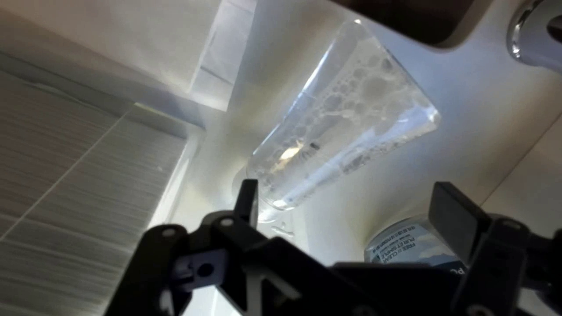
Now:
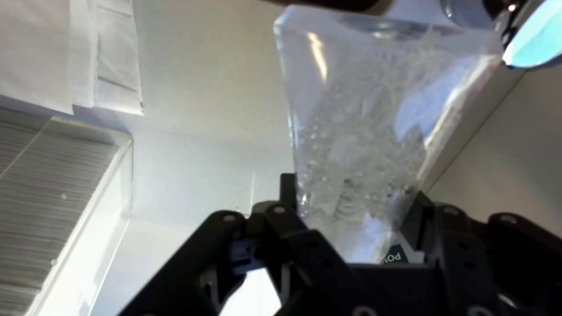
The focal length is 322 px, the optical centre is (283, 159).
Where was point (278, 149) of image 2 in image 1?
hidden
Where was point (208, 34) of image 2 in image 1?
[311, 40]
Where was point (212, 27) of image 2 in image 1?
[316, 35]
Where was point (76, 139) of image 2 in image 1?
[154, 127]
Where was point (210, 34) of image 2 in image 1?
[312, 40]
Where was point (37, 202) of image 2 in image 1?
[130, 172]
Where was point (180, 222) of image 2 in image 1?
hidden
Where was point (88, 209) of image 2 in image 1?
[175, 188]
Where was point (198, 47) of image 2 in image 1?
[299, 51]
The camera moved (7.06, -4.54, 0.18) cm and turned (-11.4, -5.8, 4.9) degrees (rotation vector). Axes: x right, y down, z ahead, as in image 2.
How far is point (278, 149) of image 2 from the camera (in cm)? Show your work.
Match in image 1: hidden, so can't triangulate
Depth by eye ≈ 23.7 cm
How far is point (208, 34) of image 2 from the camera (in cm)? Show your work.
Match in image 1: (311, 40)
Lens distortion: small
Corrected for the turn = (311, 40) rotated by (11.4, 5.8, -4.9) degrees = (334, -46)
Parallax in x = 334 - 208 = 126 px
Pixels from centre = 334 - 283 = 51 px
Depth = (focal length × move right - pixels from centre × move ahead) / parallax = (322 × 7.06 - 51 × 0.18) / 126 = (2273.32 - 9.18) / 126 = 2264.14 / 126 = 18.0 cm
